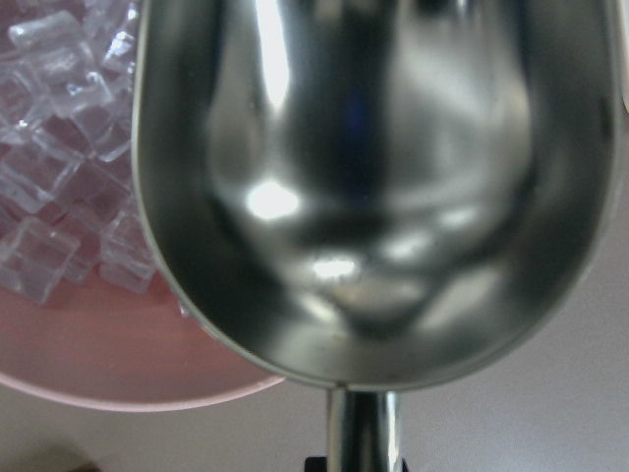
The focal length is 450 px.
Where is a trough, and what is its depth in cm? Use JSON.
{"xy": [373, 188], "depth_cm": 12.5}
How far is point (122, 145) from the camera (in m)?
0.17
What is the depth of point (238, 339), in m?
0.11
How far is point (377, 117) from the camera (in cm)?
12.4
